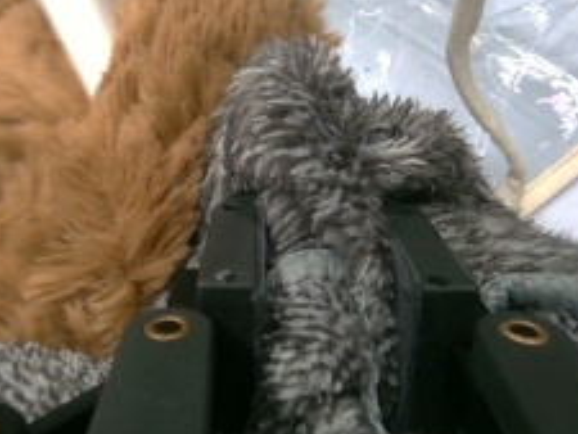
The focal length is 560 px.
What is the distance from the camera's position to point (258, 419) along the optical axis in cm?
7.5

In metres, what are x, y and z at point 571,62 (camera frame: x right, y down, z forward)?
(0.143, -0.078, 0.287)

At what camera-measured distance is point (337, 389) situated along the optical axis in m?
0.07

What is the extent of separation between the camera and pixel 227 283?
0.07 m

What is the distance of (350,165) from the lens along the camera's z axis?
9.8 centimetres

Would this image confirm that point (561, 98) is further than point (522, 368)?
Yes

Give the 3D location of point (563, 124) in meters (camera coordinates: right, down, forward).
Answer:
(0.127, -0.043, 0.263)

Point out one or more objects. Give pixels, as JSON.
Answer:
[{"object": "clear bag", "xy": [548, 16]}]

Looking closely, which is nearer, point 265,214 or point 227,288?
point 227,288

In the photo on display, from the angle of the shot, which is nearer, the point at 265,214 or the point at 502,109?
the point at 265,214

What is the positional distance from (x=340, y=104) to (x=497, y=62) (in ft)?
0.72

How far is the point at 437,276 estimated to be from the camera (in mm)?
77

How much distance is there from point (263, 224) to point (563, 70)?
0.822 ft

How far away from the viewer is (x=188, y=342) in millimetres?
66

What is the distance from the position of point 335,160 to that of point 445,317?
3.4cm

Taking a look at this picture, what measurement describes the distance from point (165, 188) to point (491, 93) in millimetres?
220

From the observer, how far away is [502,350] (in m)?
0.07

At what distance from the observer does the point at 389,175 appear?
4.08 inches
